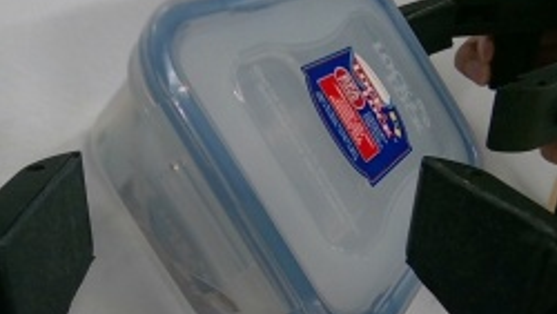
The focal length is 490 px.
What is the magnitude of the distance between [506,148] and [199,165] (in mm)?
114

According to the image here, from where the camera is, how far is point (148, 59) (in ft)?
0.334

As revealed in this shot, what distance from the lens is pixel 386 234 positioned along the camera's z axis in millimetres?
129

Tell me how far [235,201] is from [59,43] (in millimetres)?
86

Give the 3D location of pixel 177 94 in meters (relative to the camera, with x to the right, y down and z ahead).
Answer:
(-0.022, -0.013, 0.102)

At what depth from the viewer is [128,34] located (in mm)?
168

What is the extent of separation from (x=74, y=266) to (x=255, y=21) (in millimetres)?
75

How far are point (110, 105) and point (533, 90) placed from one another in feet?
0.425

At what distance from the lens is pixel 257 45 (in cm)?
12.4

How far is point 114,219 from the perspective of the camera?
5.27 inches

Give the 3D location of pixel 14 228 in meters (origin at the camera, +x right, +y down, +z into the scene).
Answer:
(-0.040, 0.011, 0.068)

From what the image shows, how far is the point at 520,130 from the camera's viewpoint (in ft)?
0.546

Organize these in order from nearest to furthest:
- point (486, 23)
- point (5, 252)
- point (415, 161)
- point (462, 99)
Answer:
point (5, 252)
point (415, 161)
point (486, 23)
point (462, 99)

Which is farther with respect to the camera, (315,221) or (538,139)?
(538,139)

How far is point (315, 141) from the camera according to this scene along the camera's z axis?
0.123 meters

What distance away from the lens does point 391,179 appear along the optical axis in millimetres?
140

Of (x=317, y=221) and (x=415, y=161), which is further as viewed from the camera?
(x=415, y=161)

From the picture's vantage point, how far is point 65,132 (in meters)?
0.135

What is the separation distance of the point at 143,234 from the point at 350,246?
5.9cm

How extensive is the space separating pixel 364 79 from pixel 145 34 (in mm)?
71

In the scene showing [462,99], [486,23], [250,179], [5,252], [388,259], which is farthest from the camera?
[462,99]

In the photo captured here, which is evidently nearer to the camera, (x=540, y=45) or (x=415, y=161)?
(x=415, y=161)

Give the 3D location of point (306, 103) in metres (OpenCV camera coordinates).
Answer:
(0.007, -0.013, 0.127)
